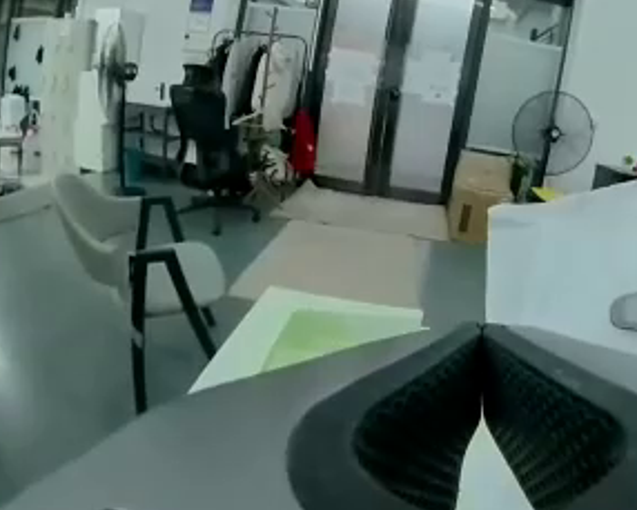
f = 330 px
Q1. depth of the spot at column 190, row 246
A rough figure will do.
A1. 141 centimetres

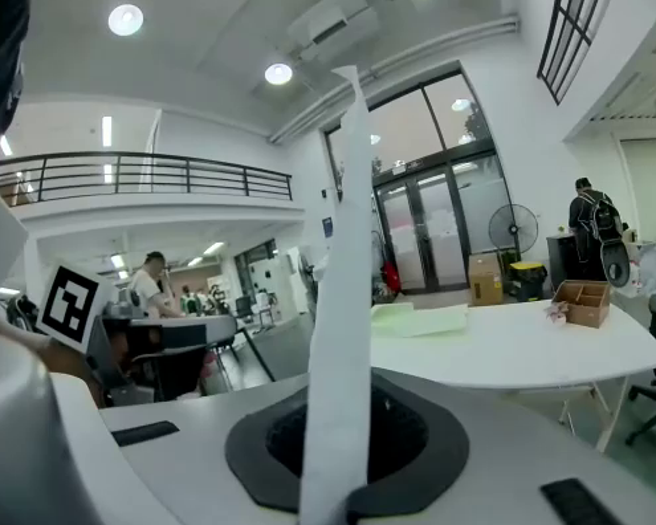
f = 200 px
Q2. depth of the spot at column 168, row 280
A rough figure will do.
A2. 283 centimetres

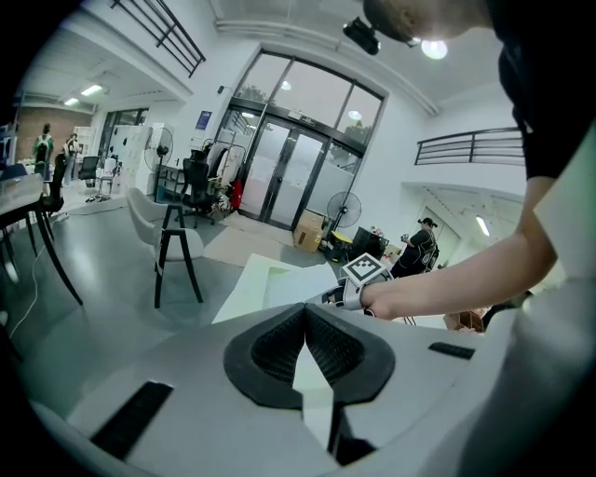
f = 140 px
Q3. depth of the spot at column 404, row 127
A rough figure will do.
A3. 258 centimetres

